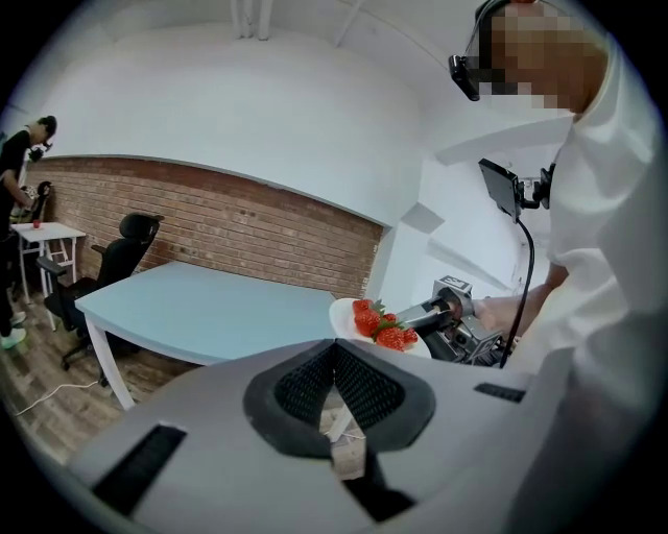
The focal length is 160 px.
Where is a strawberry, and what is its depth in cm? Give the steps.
Location: (367, 319)
Opposite edges: (359, 330), (376, 312)
Apparent size = √((376 − 359)² + (330 − 312)²) = 25 px
Actual size ≈ 3.1 cm
Depth = focal length × actual size ÷ apparent size = 160 × 3.1 ÷ 25 = 19.8 cm
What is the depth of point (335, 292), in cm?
132.8
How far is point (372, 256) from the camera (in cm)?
138.8
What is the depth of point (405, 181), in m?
1.165
